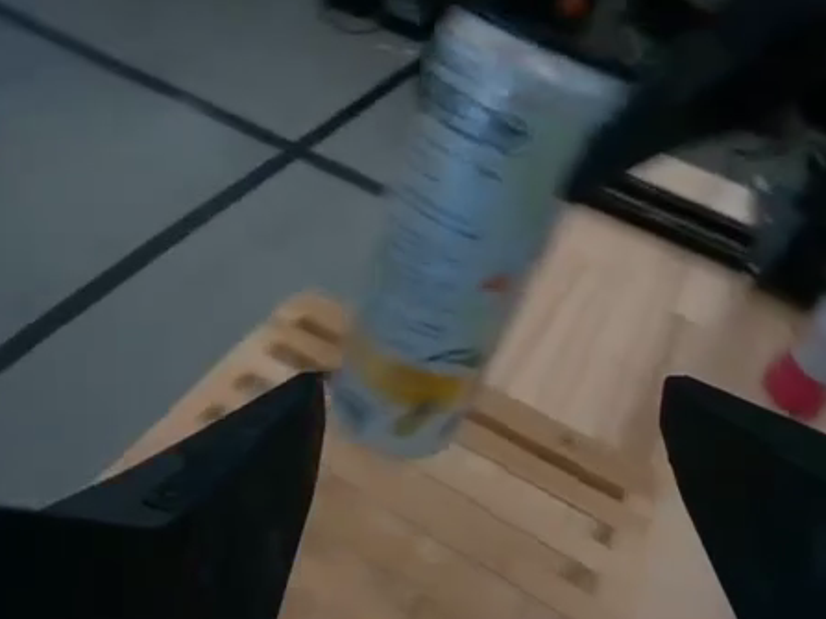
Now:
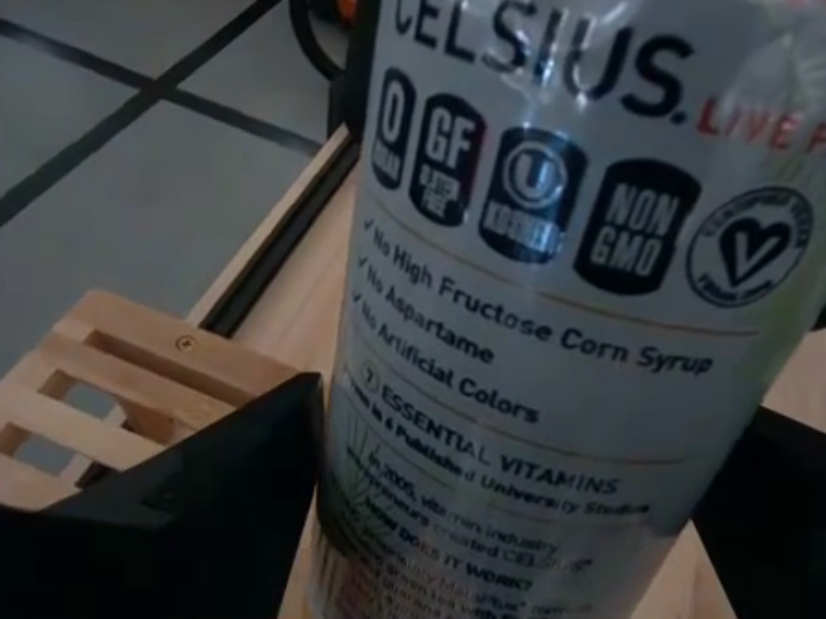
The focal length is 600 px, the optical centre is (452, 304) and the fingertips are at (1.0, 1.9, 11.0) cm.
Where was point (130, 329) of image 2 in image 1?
[325, 318]
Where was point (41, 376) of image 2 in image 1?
[269, 343]
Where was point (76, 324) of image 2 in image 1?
[290, 311]
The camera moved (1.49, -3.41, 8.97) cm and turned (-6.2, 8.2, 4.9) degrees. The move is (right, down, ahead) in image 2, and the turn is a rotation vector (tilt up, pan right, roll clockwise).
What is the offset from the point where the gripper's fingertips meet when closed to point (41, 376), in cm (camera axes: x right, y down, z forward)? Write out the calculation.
Match in image 1: (269, 343)
Lens distortion: small
Without the rotation = (269, 343) rotated by (6.2, -8.2, -4.9) degrees = (172, 298)
Parallax in x = 172 - 41 = 131 px
Pixels from centre = 172 - 452 = -280 px
Depth = (focal length · move right - pixels from centre · move ahead) / parallax = (600 · 1.49 - (-280) · 8.97) / 131 = (894 - (-2511.6)) / 131 = 3405.6 / 131 = 26.0 cm
Right of the camera ≈ -18.1 cm
Down from the camera ≈ 3.1 cm
Offset = (right, down, depth) - fingertips = (-18.1, 3.1, 26.0) - (1.0, 1.9, 11.0) = (-19.1, 1.2, 15.0) cm
If I closed now, would that point be between the fingertips? no
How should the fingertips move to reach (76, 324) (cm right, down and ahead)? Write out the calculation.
Match in image 1: (290, 311)
Lens distortion: small
Without the rotation = (290, 311) rotated by (6.2, -8.2, -4.9) degrees = (191, 263)
Parallax in x = 191 - 76 = 115 px
Pixels from centre = 191 - 452 = -261 px
Depth = (focal length · move right - pixels from centre · move ahead) / parallax = (600 · 1.49 - (-261) · 8.97) / 115 = (894 - (-2341.17)) / 115 = 3235.17 / 115 = 28.1 cm
Right of the camera ≈ -17.8 cm
Down from the camera ≈ 0.9 cm
Offset = (right, down, depth) - fingertips = (-17.8, 0.9, 28.1) - (1.0, 1.9, 11.0) = (-18.8, -1.0, 17.1) cm
If I closed now, would that point be between the fingertips? no
